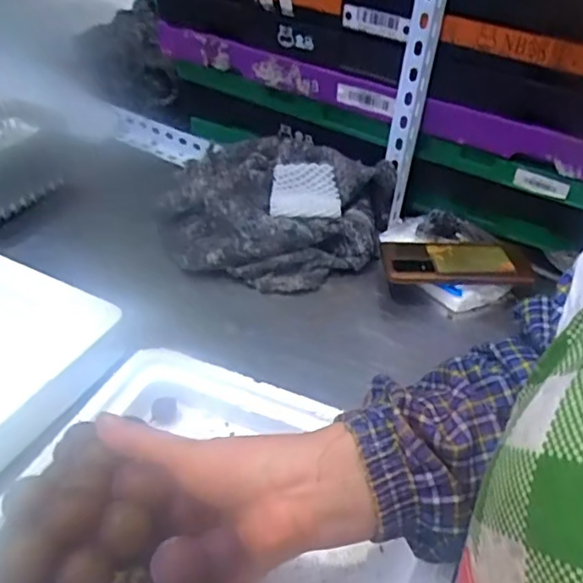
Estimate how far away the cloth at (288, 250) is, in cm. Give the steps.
Edges: (157, 212), (389, 212)
Real size ≈ 27.0 cm
Apparent size = 389 − 157 = 232 px
Focal length ≈ 570 px
Distance from the camera = focal length × real size / apparent size = 570 × 27.0 / 232 = 66.3 cm
